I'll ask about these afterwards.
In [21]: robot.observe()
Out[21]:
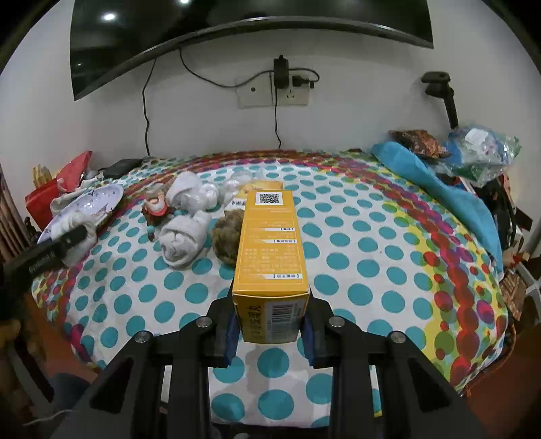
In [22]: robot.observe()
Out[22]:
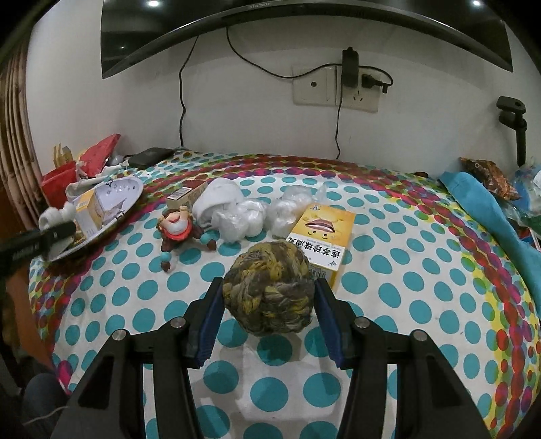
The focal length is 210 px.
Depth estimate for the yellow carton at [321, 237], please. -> 17.7cm.
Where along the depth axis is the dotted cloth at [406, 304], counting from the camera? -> 14.3cm.
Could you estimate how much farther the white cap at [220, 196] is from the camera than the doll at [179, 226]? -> 4.1cm.
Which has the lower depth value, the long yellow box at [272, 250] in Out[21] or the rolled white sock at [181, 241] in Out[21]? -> The long yellow box.
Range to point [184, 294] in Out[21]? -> 18.6cm.
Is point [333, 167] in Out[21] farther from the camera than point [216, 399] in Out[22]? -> Yes.
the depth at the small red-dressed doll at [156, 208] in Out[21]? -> 25.0cm.
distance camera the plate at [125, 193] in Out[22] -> 34.5cm.
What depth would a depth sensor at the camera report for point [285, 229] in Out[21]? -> 10.2cm.
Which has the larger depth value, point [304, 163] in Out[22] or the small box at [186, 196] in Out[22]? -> Point [304, 163] in Out[22].
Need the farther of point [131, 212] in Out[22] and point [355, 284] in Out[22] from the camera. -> Point [131, 212] in Out[22].
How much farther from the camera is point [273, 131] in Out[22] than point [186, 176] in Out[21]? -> 11.2cm.
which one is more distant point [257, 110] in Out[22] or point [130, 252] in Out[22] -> Point [257, 110] in Out[22].
